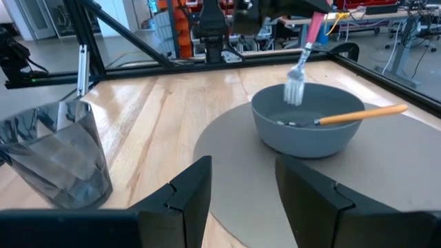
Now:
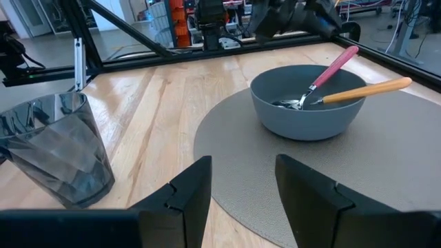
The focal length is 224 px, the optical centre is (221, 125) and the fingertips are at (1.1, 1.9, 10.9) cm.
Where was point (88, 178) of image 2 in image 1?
[86, 187]
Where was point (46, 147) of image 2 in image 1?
[46, 154]
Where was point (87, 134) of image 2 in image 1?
[89, 143]
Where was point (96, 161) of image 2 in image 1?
[95, 169]
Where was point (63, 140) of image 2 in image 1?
[63, 148]
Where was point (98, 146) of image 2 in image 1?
[99, 154]
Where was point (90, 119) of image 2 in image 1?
[92, 128]
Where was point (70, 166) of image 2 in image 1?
[69, 173]
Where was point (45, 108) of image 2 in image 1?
[51, 114]
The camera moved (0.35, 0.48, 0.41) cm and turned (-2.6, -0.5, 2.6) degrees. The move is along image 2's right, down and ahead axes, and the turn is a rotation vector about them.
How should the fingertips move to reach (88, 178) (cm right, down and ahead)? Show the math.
Same point in image 1: (86, 187)
Lens distortion: small
Corrected for the turn = (86, 187) rotated by (2.6, 0.5, -2.6) degrees = (93, 182)
Parallax in x = 93 − 88 = 5 px, too small to triangulate
Depth by eye ≈ 24.8 cm
Right of the camera ≈ -14.9 cm
Down from the camera ≈ 6.0 cm
From the fingertips = (right, down, depth) − fingertips = (-14.9, 6.0, 24.8) − (1.1, 1.9, 10.9) = (-16.0, 4.1, 13.9) cm
Between the fingers? no
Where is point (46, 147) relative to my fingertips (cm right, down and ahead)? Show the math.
Same point in image 1: (46, 154)
Lens distortion: small
Corrected for the turn = (46, 154) rotated by (2.6, 0.5, -2.6) degrees = (51, 151)
Parallax in x = 51 − 46 = 5 px, too small to triangulate
Depth by eye ≈ 20.6 cm
Right of the camera ≈ -16.3 cm
Down from the camera ≈ 2.1 cm
From the fingertips = (right, down, depth) − fingertips = (-16.3, 2.1, 20.6) − (1.1, 1.9, 10.9) = (-17.4, 0.2, 9.7) cm
Between the fingers? no
